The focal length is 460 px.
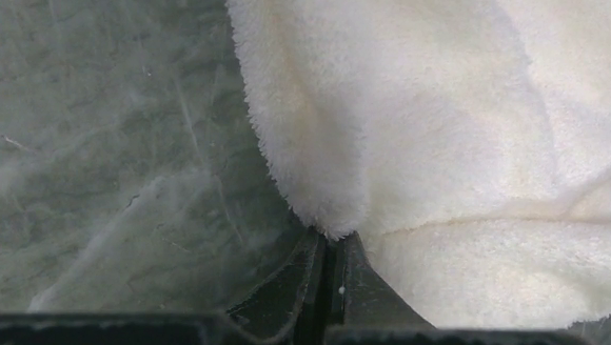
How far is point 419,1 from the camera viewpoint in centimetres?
13.8

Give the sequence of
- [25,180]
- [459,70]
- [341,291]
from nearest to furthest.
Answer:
1. [341,291]
2. [25,180]
3. [459,70]

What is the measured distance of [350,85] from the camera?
0.433 ft

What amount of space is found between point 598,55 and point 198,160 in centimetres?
15.0

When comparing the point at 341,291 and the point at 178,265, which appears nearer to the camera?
the point at 341,291

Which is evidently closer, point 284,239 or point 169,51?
point 169,51

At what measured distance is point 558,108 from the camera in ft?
0.522

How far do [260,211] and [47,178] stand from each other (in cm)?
5.7

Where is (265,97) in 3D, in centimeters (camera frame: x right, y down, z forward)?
(-1.1, -2.2, 13.7)

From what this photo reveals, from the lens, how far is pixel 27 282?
125 mm

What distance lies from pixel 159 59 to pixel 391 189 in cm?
7.6

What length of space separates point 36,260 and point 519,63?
15.6cm

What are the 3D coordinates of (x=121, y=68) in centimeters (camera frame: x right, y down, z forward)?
(-4.8, -2.7, 12.5)

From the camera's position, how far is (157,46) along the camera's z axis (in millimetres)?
128

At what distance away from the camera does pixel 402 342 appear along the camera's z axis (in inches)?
1.27

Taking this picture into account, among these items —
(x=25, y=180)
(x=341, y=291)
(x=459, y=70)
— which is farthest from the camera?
(x=459, y=70)

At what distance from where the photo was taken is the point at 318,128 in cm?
13.6

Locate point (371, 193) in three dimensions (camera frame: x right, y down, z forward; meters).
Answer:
(0.021, 0.006, 0.141)

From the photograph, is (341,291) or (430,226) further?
(430,226)

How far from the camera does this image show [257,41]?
0.133 m

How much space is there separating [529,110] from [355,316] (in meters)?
0.110

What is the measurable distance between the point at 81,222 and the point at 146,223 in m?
0.016

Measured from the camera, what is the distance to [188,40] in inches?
5.13
